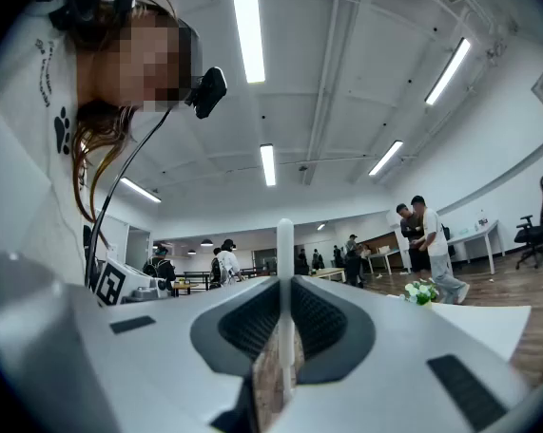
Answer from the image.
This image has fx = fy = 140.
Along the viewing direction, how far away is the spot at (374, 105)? About 193.8 cm from the camera.
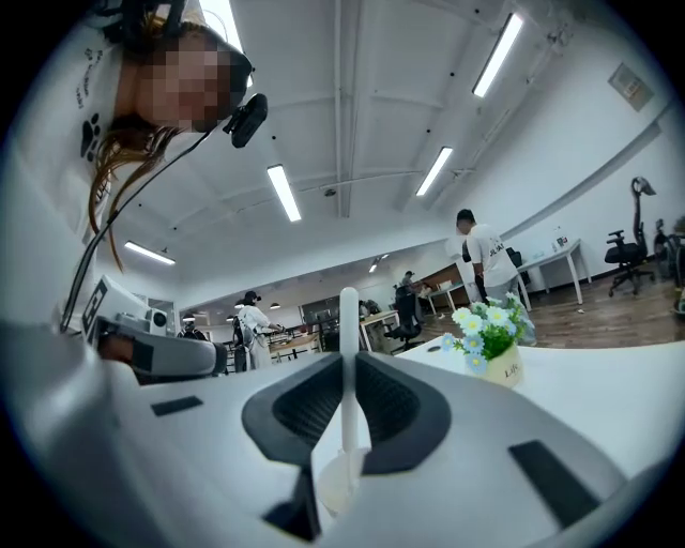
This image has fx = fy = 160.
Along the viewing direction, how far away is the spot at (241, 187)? About 267.1 cm from the camera.
